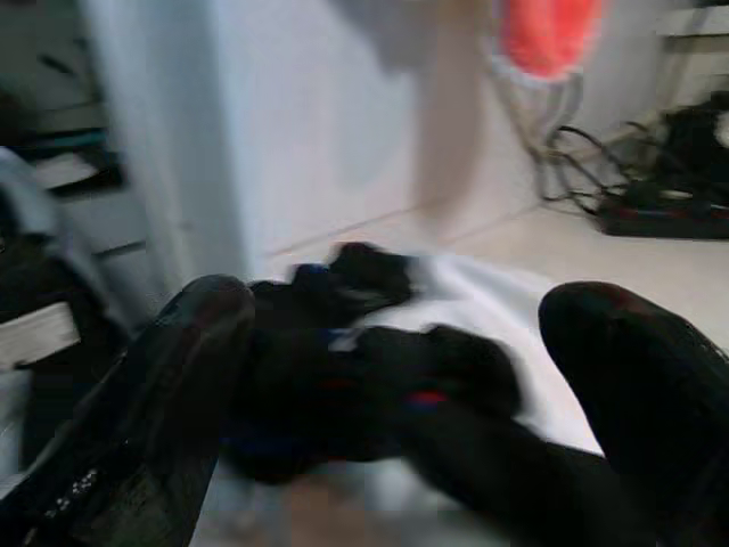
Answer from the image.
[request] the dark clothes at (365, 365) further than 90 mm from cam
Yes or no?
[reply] Yes.
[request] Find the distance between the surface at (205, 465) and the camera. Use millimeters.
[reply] 77 mm from the camera.
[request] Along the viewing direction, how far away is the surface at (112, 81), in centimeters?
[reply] 39.5 cm, roughly.
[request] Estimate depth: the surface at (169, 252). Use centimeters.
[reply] It's about 44.8 cm away.
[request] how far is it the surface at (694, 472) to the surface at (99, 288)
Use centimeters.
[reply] 55.5 cm
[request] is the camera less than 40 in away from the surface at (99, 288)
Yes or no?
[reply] Yes.
